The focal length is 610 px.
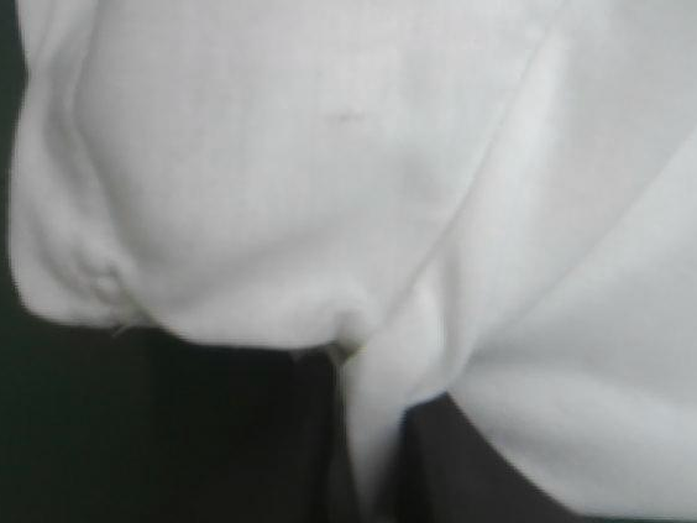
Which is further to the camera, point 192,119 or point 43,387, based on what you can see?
point 43,387

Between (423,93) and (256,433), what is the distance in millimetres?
54

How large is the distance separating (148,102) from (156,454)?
0.07m

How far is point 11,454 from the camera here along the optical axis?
0.397 feet

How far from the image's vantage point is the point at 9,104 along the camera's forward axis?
0.10m

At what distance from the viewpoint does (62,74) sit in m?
0.09

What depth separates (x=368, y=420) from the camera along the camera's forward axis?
98mm

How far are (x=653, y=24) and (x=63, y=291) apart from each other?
0.10 metres

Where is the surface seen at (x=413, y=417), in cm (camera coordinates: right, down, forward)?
(1.0, 2.4, 9.4)

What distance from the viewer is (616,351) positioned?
108 millimetres

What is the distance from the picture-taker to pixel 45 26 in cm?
9.5

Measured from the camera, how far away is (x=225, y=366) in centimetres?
11.4

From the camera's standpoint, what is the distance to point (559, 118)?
3.75 inches

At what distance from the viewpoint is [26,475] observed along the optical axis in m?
0.12

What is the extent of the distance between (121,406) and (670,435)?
0.10 metres

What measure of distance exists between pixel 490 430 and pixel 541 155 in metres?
0.05

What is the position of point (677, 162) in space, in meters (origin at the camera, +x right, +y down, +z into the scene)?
(0.055, -0.016, 0.100)

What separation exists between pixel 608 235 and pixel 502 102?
1.18 inches

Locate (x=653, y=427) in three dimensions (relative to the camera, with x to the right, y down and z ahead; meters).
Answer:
(0.055, 0.030, 0.111)
